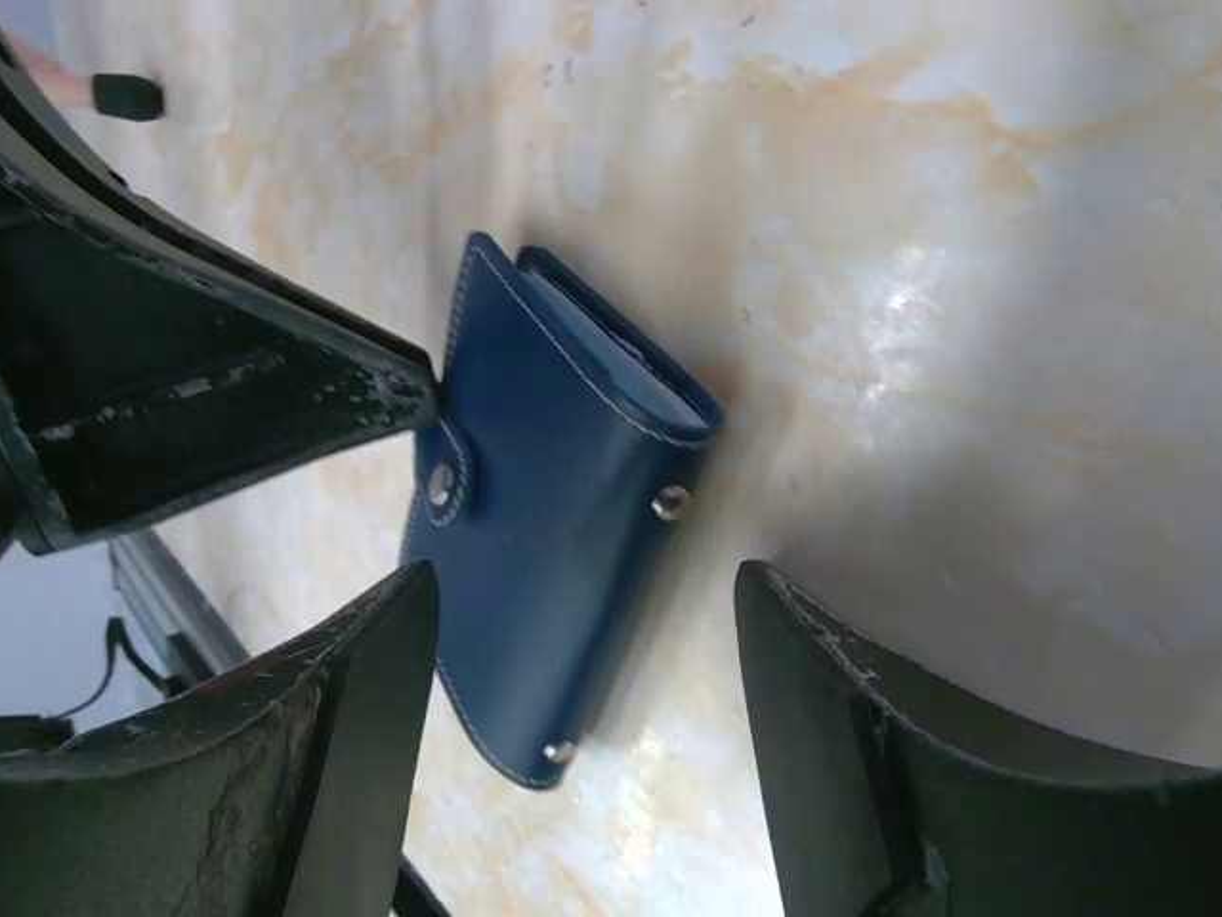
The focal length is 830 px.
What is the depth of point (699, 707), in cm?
16.9
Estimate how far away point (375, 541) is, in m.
0.280
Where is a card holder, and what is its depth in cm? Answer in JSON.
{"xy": [566, 444], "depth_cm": 15.6}
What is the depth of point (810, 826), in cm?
10.0
